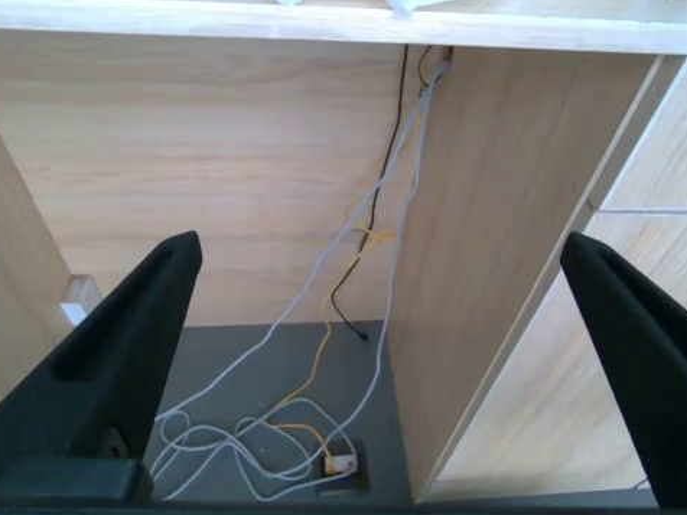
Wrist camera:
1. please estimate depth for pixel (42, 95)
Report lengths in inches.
It's 30.7 in away.
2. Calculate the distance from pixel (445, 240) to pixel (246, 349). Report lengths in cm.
Looks like 62.4 cm.
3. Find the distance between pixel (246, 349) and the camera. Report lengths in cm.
Approximately 116.2 cm.
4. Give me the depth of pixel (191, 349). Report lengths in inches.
45.6 in, roughly.
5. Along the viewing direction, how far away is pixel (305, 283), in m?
1.127 m from the camera.
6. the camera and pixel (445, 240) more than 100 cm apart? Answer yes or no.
No.
